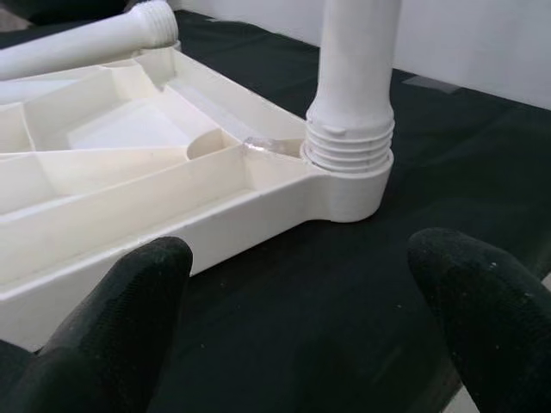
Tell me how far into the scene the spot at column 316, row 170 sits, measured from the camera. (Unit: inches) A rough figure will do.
Roughly 7 inches.
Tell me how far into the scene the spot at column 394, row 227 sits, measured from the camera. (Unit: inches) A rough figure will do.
Roughly 8 inches.
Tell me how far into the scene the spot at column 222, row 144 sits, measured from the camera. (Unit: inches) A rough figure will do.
Roughly 9 inches.
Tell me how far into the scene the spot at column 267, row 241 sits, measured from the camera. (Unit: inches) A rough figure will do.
Roughly 8 inches.
